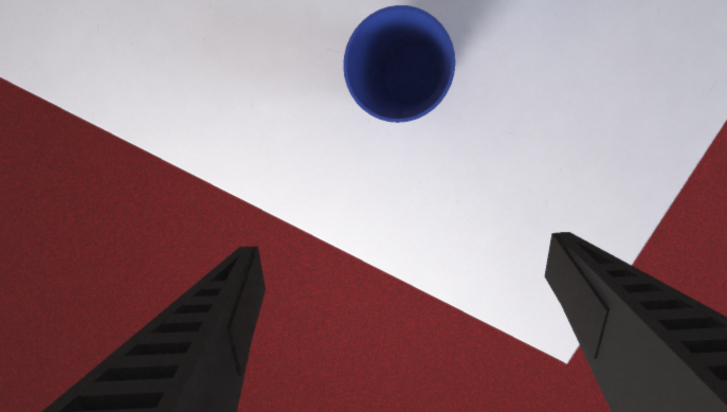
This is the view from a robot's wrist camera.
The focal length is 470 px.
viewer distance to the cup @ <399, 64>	473 mm
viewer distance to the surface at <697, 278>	1286 mm
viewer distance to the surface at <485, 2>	449 mm
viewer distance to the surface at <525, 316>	502 mm
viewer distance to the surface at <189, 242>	1594 mm
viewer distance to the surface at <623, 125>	445 mm
